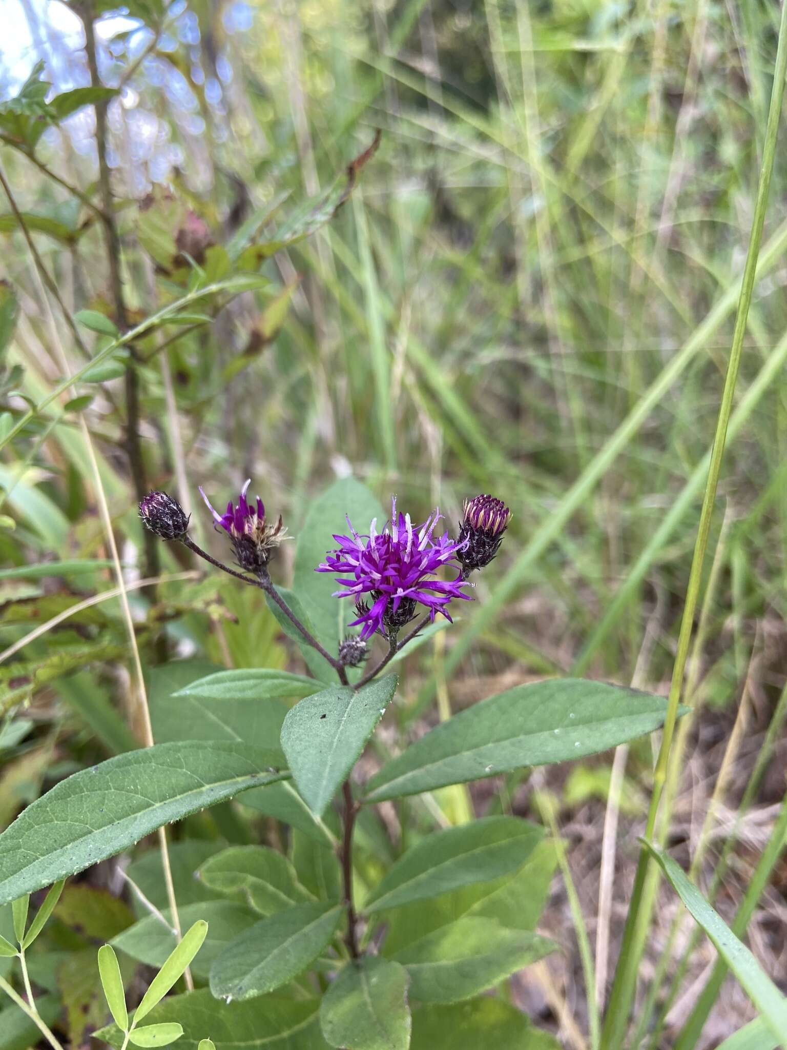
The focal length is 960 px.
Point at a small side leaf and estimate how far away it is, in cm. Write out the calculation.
Location: (332, 736)
Edges: (298, 789), (388, 674)
Size in pixels = √((388 − 298)² + (789 − 674)²) = 146 px
Physical size ≈ 1.9 cm
Depth = focal length × physical size ÷ size in pixels = 960 × 1.9 ÷ 146 = 12.5 cm
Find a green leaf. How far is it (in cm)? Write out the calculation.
Location: (519, 735)
Edges: (368, 782), (683, 710)
Size in pixels = √((683 − 368)² + (782 − 710)²) = 323 px
Physical size ≈ 5.0 cm
Depth = focal length × physical size ÷ size in pixels = 960 × 5.0 ÷ 323 = 14.9 cm
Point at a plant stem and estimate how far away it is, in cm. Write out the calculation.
Location: (350, 867)
Edges: (347, 779), (354, 957)
Size in pixels = √((354 − 347)² + (957 − 779)²) = 178 px
Physical size ≈ 2.8 cm
Depth = focal length × physical size ÷ size in pixels = 960 × 2.8 ÷ 178 = 15.1 cm
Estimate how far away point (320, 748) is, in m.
0.121
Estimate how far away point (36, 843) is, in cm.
12.4
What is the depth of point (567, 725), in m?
0.146
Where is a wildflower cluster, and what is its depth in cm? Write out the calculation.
Location: (360, 560)
Edges: (146, 525), (483, 566)
Size in pixels = √((483 − 146)² + (566 − 525)²) = 339 px
Physical size ≈ 5.0 cm
Depth = focal length × physical size ÷ size in pixels = 960 × 5.0 ÷ 339 = 14.2 cm
